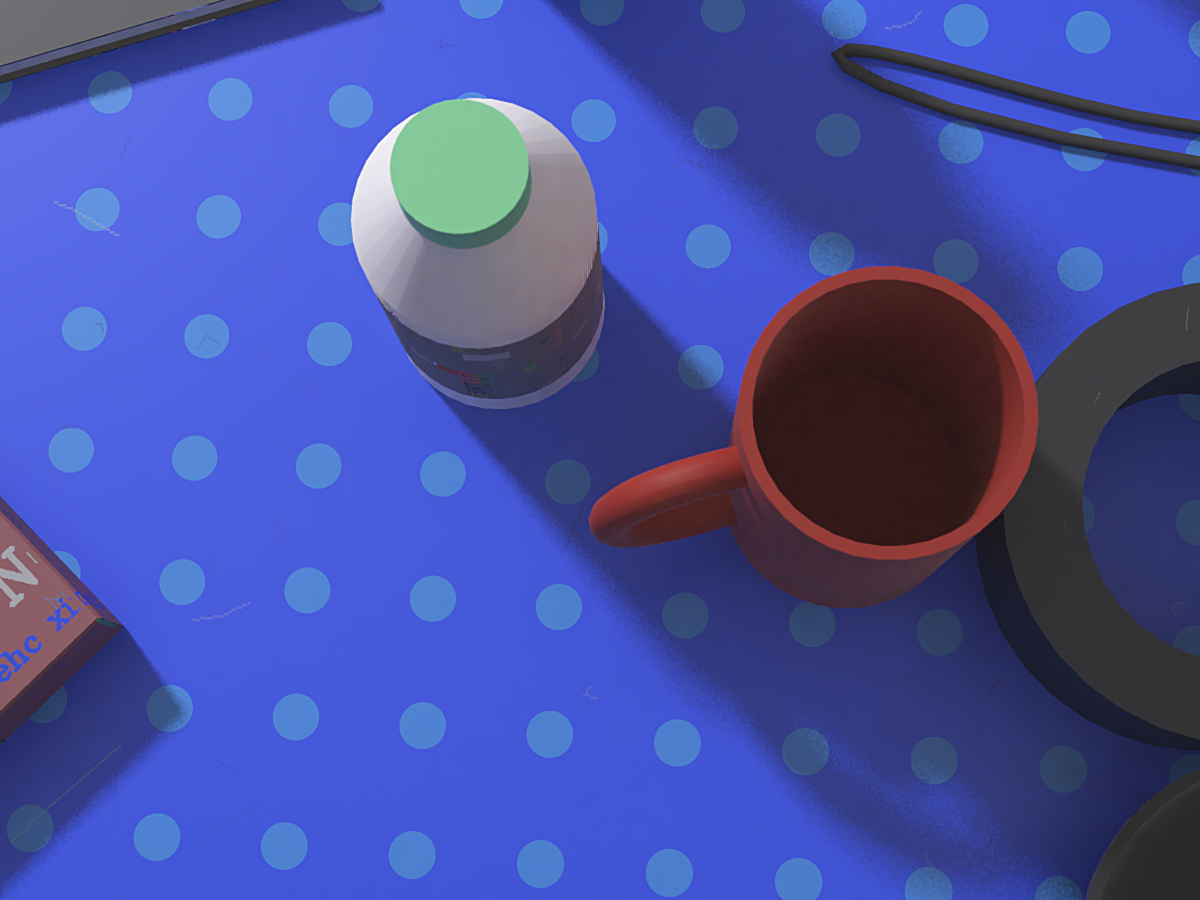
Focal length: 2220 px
Measured from the camera, the bottle @ (483, 250) is 492 millimetres away.
The range from the camera to the mug @ (853, 441) is 595 millimetres.
The z-distance from the camera to the point at (1129, 888) is 565 millimetres.
The bottle @ (483, 250) lies at a distance from the mug @ (853, 441) of about 145 millimetres.
The point at (561, 118) appears at a camera distance of 616 millimetres.
